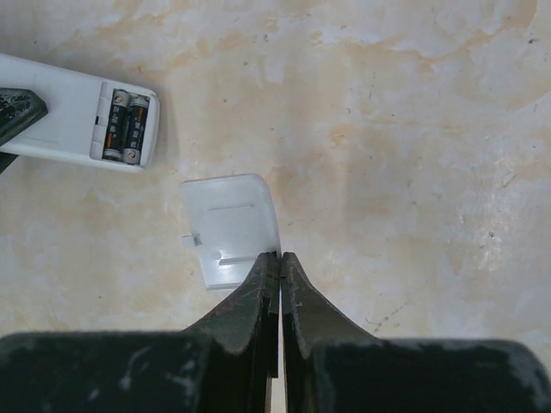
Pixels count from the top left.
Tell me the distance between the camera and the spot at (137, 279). roughly 0.277 meters
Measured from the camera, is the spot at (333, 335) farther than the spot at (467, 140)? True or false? false
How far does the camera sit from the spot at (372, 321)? roughly 0.234 meters
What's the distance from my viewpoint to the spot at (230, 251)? roughly 0.149 meters
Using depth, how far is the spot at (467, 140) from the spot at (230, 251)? roughly 0.147 meters
